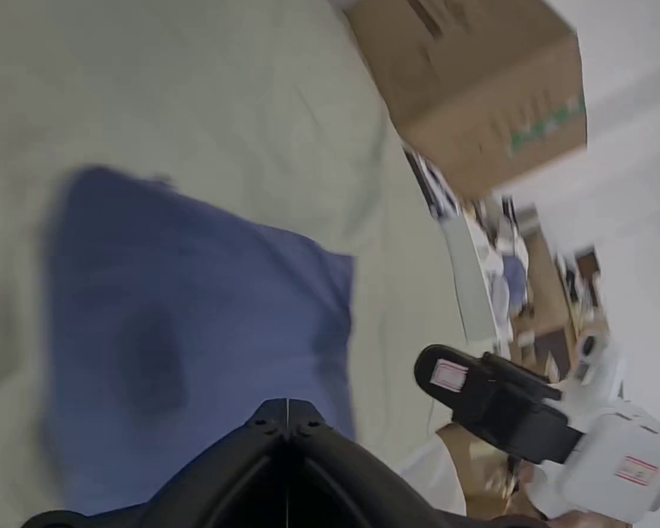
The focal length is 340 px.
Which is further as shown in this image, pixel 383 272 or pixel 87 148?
pixel 383 272

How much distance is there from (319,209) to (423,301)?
24.6 cm

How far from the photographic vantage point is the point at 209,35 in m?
0.32

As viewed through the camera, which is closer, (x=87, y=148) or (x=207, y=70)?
(x=87, y=148)

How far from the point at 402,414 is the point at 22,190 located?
0.41m

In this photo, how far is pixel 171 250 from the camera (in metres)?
0.20

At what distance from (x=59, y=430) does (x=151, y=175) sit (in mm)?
175

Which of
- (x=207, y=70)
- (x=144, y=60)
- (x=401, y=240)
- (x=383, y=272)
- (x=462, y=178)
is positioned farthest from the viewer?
(x=462, y=178)

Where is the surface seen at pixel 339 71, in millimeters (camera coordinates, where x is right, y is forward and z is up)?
(26, 600, 381)

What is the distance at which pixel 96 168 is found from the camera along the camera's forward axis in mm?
177

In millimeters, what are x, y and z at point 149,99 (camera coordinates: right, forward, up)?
(-144, 227, 135)

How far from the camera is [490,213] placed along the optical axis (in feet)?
3.90

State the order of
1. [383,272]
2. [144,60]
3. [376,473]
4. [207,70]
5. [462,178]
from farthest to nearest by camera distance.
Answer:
1. [462,178]
2. [383,272]
3. [207,70]
4. [144,60]
5. [376,473]

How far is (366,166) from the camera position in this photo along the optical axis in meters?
0.51

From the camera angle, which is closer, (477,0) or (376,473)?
(376,473)

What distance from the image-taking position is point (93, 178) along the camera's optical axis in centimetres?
17.3

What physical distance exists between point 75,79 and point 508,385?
369mm

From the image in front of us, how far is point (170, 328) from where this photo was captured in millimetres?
185

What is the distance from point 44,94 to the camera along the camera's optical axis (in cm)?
15.4

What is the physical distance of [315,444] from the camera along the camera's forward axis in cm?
7.8

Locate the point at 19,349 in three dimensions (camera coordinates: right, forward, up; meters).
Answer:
(-0.149, 0.113, -0.043)

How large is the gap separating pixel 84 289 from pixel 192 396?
3.50 inches

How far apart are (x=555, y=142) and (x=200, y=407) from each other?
3.598ft
